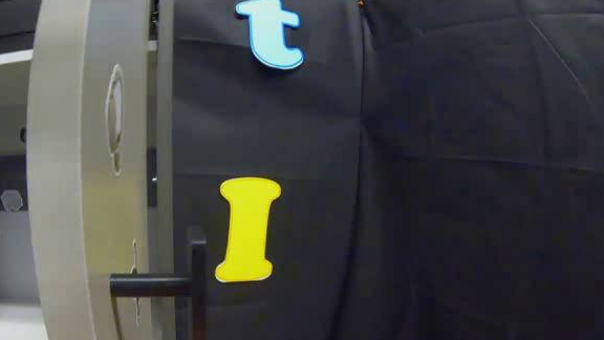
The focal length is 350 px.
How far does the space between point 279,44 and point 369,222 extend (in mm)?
624

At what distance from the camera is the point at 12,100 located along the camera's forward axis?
0.410 meters

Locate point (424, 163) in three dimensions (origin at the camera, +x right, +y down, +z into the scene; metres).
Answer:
(0.320, -0.028, 0.833)

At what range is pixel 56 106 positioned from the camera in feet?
0.268

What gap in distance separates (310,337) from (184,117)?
81.9cm

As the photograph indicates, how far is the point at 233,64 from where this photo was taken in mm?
837

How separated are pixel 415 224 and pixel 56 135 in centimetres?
85.2

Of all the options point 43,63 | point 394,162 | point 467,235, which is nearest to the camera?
point 43,63

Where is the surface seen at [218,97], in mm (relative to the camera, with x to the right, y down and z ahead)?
(-199, -211, 812)

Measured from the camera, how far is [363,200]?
0.994 m

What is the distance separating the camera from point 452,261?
720 mm

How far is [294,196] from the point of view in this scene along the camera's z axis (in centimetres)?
89.9

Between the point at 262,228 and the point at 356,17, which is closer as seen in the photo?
the point at 262,228

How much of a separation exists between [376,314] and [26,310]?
87.7 cm

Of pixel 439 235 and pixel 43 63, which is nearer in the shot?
pixel 43 63

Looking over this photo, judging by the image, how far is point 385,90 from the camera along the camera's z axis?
37.86 inches

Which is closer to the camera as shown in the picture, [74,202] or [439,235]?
[74,202]

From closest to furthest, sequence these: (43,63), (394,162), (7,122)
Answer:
(43,63) → (7,122) → (394,162)

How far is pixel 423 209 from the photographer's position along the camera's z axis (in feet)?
2.690

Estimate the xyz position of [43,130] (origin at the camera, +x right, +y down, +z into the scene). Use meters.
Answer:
(-0.076, -0.017, 0.079)

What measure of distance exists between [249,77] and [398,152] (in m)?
0.457

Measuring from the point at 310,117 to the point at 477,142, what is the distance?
45.6cm

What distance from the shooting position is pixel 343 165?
97.7 cm
